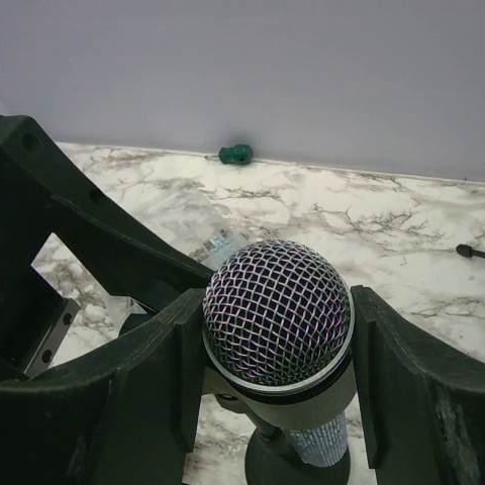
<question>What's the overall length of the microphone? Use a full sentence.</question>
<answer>Taking its longest dimension, the microphone measures about 6.6 cm.</answer>
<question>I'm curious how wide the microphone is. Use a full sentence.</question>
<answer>Edge to edge, the microphone spans 4.2 cm.</answer>
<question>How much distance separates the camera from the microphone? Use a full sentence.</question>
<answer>The distance between the lens and the microphone is 11.1 cm.</answer>
